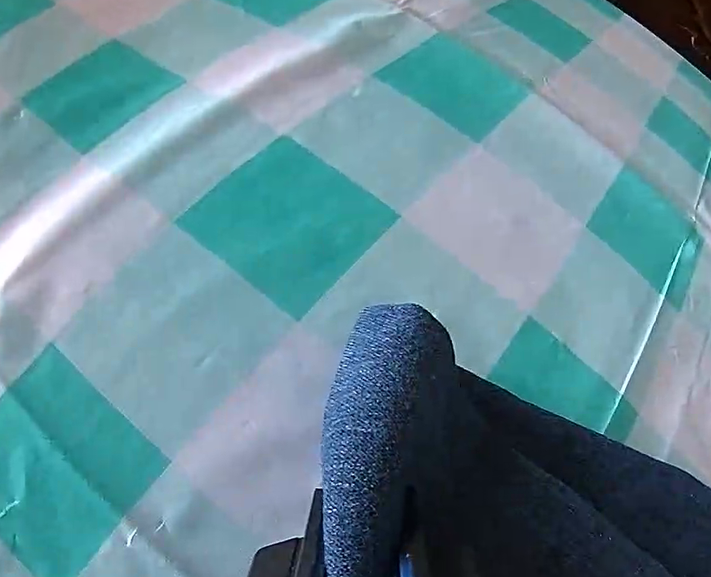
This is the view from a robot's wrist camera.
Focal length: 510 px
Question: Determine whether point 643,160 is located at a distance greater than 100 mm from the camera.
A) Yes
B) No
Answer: A

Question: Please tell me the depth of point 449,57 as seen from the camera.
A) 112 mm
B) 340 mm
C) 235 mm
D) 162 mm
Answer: C

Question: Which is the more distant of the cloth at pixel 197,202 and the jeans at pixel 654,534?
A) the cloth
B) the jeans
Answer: A

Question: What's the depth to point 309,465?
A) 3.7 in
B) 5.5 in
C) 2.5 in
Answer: B

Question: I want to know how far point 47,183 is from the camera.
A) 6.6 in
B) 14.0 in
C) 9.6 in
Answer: A

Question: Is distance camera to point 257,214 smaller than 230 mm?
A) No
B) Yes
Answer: B

